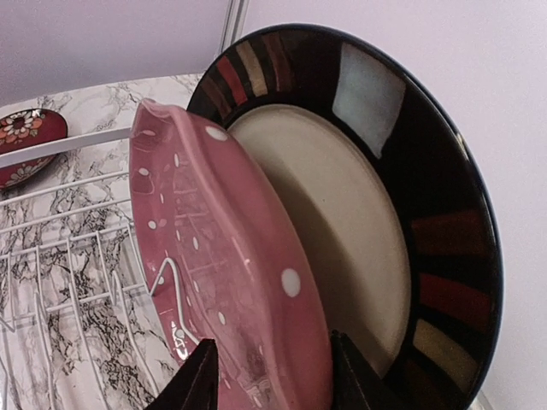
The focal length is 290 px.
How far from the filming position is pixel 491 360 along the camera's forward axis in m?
0.055

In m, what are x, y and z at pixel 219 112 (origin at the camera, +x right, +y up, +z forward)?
(-0.027, 0.051, 0.160)

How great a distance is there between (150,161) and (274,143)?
0.258 feet

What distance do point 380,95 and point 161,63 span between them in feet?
1.834

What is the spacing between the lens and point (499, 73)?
18.8 centimetres

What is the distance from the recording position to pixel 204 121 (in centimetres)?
8.0

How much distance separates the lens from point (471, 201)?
5.9 centimetres

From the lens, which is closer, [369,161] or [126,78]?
[369,161]

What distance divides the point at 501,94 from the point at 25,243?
0.471 m

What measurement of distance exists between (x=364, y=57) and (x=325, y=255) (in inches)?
2.93

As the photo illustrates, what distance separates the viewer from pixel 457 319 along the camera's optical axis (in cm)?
6.6

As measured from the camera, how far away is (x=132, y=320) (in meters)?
0.215

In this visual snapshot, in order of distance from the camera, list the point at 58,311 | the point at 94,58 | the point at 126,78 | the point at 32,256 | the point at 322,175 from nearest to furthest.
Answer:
the point at 322,175
the point at 58,311
the point at 32,256
the point at 94,58
the point at 126,78

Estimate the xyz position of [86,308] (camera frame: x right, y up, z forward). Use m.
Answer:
(-0.153, -0.090, 0.208)

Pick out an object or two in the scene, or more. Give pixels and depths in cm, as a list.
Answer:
- black-rimmed plate (376, 223): 9.3 cm

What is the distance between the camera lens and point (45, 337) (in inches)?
7.04

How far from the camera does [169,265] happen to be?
0.178 meters

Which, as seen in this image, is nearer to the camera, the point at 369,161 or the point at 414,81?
the point at 414,81
